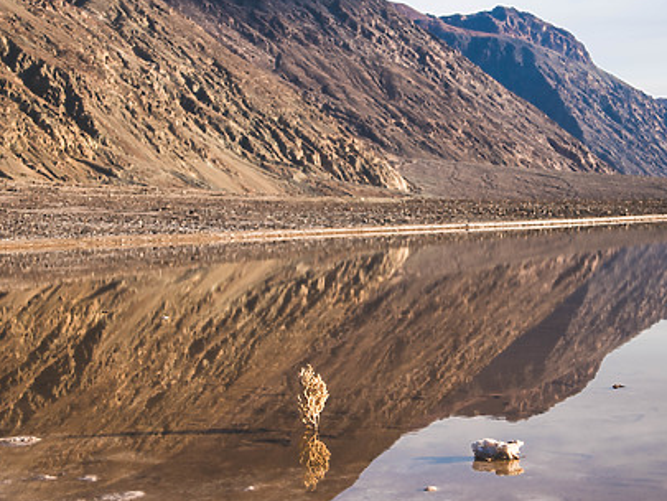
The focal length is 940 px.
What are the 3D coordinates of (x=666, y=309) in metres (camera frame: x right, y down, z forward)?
(7.41, 1.30, 20.79)

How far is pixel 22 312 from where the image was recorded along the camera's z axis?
1892 cm

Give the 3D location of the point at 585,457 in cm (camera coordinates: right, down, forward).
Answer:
(235, 193, 875)

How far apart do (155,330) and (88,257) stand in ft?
55.2

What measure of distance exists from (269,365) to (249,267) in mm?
16688

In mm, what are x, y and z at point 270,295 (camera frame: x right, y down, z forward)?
(-1489, 1081, 22514)

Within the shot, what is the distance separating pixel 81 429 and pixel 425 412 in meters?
3.80

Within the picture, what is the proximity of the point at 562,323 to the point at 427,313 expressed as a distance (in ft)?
9.04

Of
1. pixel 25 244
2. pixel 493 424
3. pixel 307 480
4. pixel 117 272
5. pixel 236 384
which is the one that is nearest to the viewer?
pixel 307 480

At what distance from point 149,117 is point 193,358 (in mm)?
68359

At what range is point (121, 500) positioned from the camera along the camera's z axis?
7497 mm

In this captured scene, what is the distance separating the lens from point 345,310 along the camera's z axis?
19728 mm

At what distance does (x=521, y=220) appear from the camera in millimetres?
65385

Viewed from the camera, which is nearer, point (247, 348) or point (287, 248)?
point (247, 348)

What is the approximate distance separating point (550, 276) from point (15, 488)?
71.2ft

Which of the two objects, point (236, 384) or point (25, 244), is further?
point (25, 244)

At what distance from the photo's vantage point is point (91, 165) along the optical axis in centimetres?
6868

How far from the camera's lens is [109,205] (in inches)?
2155

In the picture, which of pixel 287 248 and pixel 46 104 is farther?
pixel 46 104

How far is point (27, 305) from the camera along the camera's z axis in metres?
19.9

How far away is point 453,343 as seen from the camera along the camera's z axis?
1561 centimetres

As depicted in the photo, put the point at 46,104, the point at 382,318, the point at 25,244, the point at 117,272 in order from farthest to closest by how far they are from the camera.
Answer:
the point at 46,104 > the point at 25,244 > the point at 117,272 > the point at 382,318

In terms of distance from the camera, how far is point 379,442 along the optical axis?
9.39m
